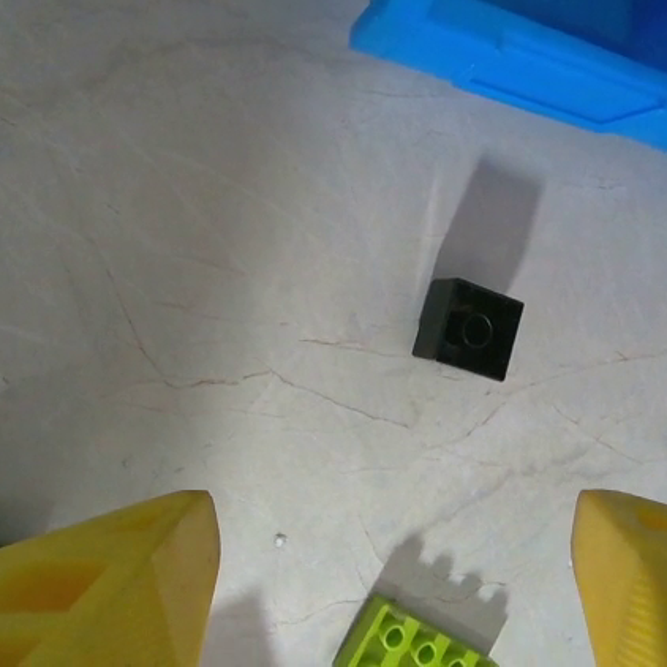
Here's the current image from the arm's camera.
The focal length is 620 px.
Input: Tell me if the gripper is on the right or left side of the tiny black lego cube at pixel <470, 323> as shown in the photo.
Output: left
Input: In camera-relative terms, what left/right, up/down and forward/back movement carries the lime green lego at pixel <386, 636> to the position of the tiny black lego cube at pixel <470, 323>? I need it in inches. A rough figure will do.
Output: right 1 inch, up 5 inches, forward 0 inches
